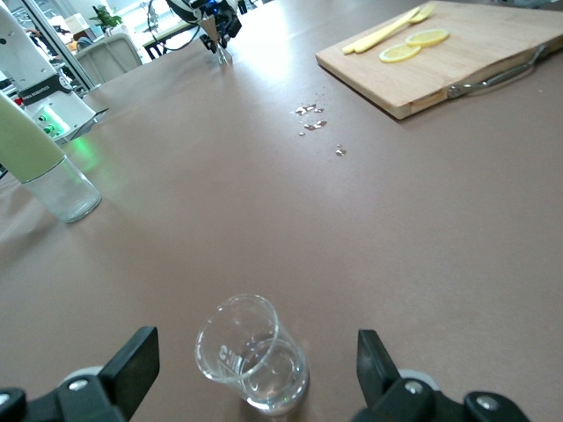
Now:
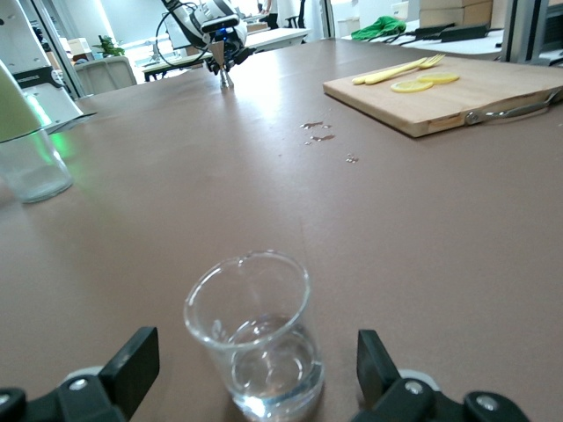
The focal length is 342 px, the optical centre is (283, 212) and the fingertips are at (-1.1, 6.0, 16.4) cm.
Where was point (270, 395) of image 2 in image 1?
[272, 394]
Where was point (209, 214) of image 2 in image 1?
[219, 225]
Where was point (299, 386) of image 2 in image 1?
[293, 378]
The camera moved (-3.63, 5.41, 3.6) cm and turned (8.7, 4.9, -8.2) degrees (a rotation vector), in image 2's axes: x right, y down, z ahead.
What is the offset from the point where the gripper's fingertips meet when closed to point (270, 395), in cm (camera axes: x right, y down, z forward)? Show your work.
Match in image 1: (272, 394)
Lens distortion: small
With the camera's turn undone = (272, 394) rotated by (-8.7, -4.9, 8.2) degrees = (207, 463)
Disparity in y = 463 - 395 = 68 px
Pixels from centre = 463 - 212 = 251 px
Depth = (focal length * move down - pixels from centre * move ahead) / disparity = (342 * 5.41 - 251 * 3.6) / 68 = (1850.22 - 903.6) / 68 = 946.62 / 68 = 13.9 cm
Right of the camera = (x - centre x) * depth / focal length = (270 - 283) * 13.9 / 342 = -0.5 cm
Down from the camera = (y - centre y) * depth / focal length = (395 - 212) * 13.9 / 342 = 7.4 cm
Offset = (right, down, depth) - fingertips = (-0.5, 7.4, 13.9) - (-1.1, 6.0, 16.4) = (0.6, 1.4, -2.5) cm
Would closing now pinch that exact spot? maybe
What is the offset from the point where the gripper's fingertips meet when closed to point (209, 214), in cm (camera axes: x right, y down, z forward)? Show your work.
Match in image 1: (219, 225)
Lens distortion: small
With the camera's turn undone = (219, 225) rotated by (-8.7, -4.9, 8.2) degrees = (182, 267)
Disparity in y = 267 - 214 = 53 px
Pixels from centre = 267 - 212 = 55 px
Depth = (focal length * move down - pixels from centre * move ahead) / disparity = (342 * 5.41 - 55 * 3.6) / 53 = (1850.22 - 198) / 53 = 1652.22 / 53 = 31.2 cm
Right of the camera = (x - centre x) * depth / focal length = (209 - 283) * 31.2 / 342 = -6.8 cm
Down from the camera = (y - centre y) * depth / focal length = (214 - 212) * 31.2 / 342 = 0.2 cm
Offset = (right, down, depth) - fingertips = (-6.8, 0.2, 31.2) - (-1.1, 6.0, 16.4) = (-5.7, -5.8, 14.8) cm
Would closing now pinch that exact spot? no
